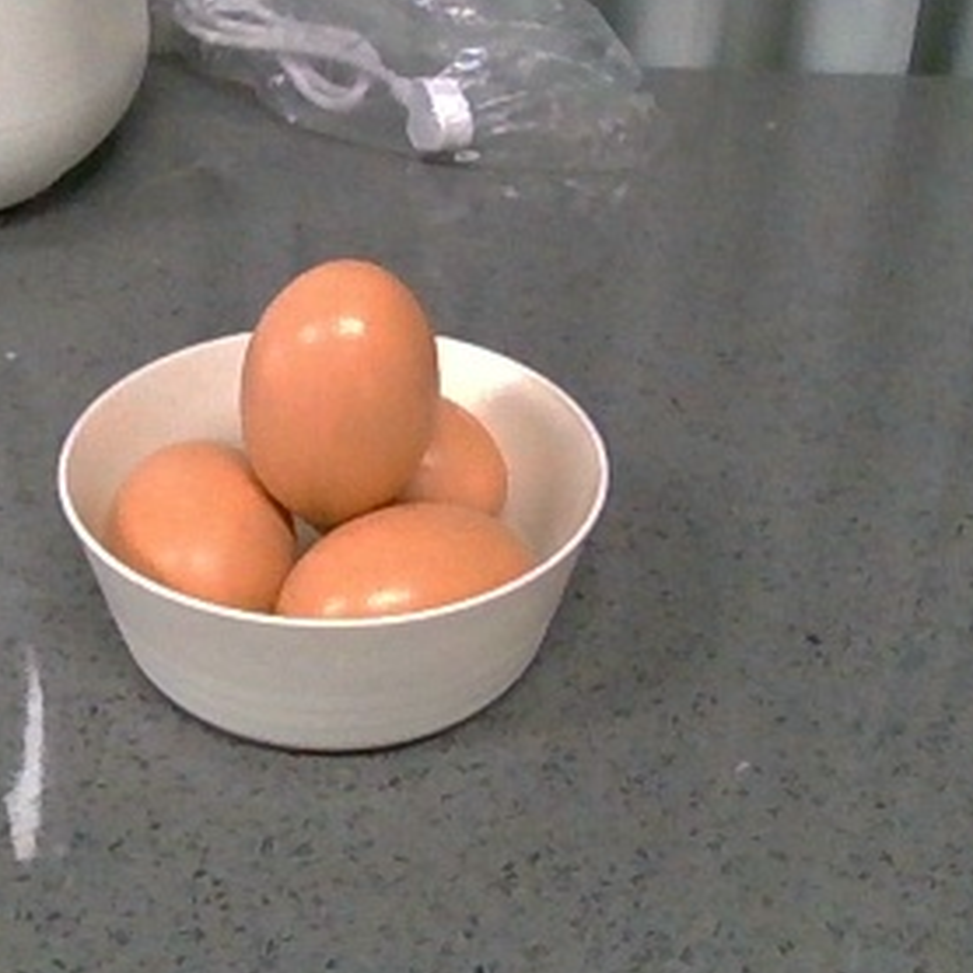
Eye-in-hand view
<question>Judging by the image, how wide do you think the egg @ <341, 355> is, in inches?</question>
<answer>1.6 inches</answer>
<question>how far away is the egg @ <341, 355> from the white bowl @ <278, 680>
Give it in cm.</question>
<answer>6.6 centimeters</answer>
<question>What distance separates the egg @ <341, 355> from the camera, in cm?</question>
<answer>28.4 centimeters</answer>
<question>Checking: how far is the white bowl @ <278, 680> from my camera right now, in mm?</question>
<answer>271 millimeters</answer>
